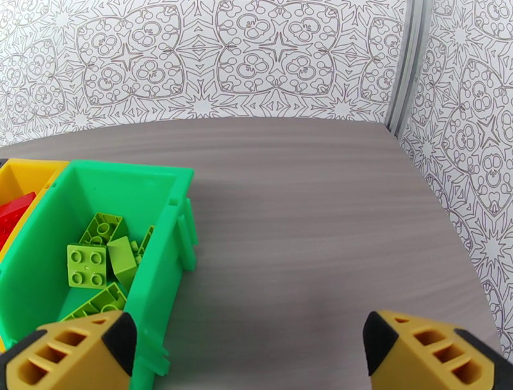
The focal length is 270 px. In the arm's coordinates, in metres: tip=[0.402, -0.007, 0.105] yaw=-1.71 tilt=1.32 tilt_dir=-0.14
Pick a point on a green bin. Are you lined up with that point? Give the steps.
Green bin: pixel (148, 195)
Spot straight below the gripper: (259, 375)
Error right in the picture ≈ -0.084 m
Error up in the picture ≈ 0.114 m
Picture right, in the arm's axes = (cos(yaw), sin(yaw)) = (cos(-1.71), sin(-1.71)) = (-0.139, -0.990)
Picture up, in the arm's axes = (-sin(yaw), cos(yaw)) = (0.990, -0.139)
Move = error right × picture right + error up × picture up = -0.084 × (-0.139, -0.990) + 0.114 × (0.990, -0.139) = (0.125, 0.067) m
New position = tip + move = (0.402, -0.007) + (0.125, 0.067) = (0.527, 0.060) m
Distance to move = √(0.125² + 0.067²) = 0.142 m
Lined up (within 0.02 m)? 0.142 ≥ 0.02, so no
